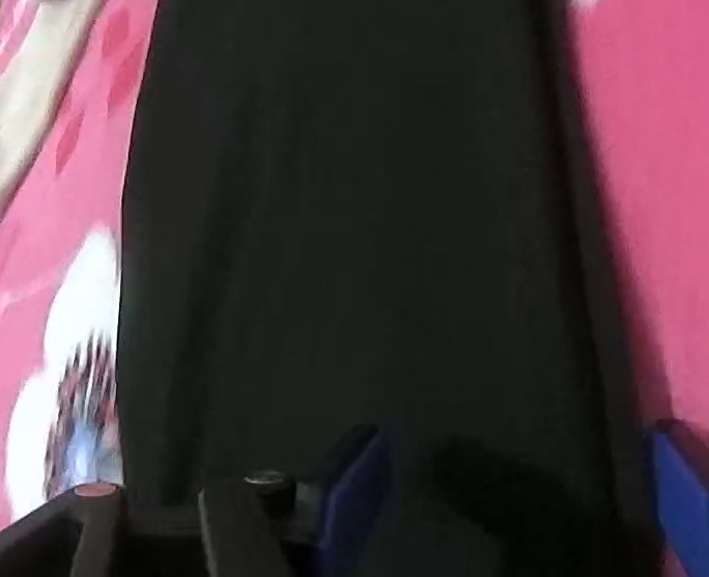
The spot at pixel column 563, row 311 appears at a camera distance of 16.4 cm.
From the spot at pixel column 570, row 543 to the spot at pixel column 490, row 566 it is 2.0 cm.
The spot at pixel column 570, row 543 sits 13.7 cm from the camera.
From the lens, the spot at pixel column 490, row 566 is about 14.9 cm away.
Measured in 3D, the distance from the spot at pixel column 563, row 311 to the spot at pixel column 257, row 1 is 19.9 cm.
